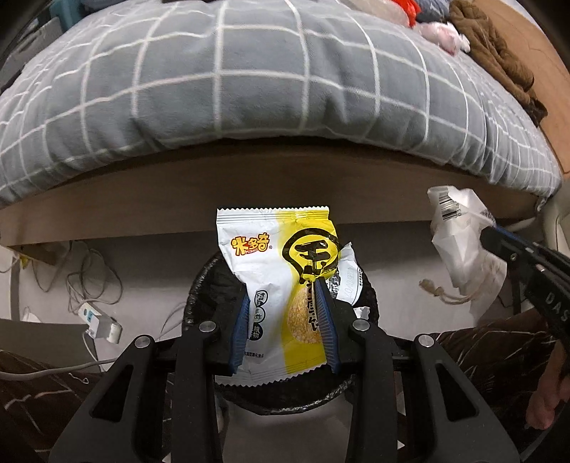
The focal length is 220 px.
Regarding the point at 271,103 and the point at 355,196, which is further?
the point at 355,196

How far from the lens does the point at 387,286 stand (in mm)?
579

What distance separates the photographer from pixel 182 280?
515 mm

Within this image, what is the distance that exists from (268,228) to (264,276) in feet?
0.10

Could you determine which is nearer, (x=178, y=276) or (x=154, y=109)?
(x=154, y=109)

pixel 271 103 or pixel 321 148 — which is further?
pixel 321 148

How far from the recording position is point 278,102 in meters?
0.10

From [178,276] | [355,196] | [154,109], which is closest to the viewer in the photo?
[154,109]

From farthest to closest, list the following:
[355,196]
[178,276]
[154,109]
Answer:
1. [178,276]
2. [355,196]
3. [154,109]

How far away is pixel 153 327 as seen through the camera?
0.47 metres

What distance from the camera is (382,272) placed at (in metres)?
0.59

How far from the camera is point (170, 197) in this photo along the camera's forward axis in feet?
0.68

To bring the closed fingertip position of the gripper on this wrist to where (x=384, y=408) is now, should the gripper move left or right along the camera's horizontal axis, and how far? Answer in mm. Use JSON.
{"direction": "right", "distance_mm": 26}

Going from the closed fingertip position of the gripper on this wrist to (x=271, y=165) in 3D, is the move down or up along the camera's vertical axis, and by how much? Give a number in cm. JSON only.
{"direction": "up", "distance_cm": 9.3}

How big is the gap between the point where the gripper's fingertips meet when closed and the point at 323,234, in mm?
43

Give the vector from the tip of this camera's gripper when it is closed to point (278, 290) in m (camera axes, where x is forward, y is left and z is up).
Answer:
(-0.023, 0.002, 0.007)

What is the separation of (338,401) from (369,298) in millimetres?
401

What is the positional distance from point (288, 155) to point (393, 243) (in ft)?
1.90

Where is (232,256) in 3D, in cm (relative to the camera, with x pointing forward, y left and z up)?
(11.6, 2.7, -1.2)

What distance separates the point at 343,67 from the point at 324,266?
0.12 meters

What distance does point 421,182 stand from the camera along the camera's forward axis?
8.86 inches

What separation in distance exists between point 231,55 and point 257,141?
0.08 m

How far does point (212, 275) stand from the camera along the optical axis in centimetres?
30.3

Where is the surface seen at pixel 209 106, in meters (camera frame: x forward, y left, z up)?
(0.097, 0.039, 0.067)

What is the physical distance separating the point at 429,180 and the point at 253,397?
0.38 meters

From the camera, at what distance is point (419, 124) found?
0.392 feet

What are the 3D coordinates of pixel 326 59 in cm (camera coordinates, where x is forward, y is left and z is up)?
(9.5, -2.5, 10.1)
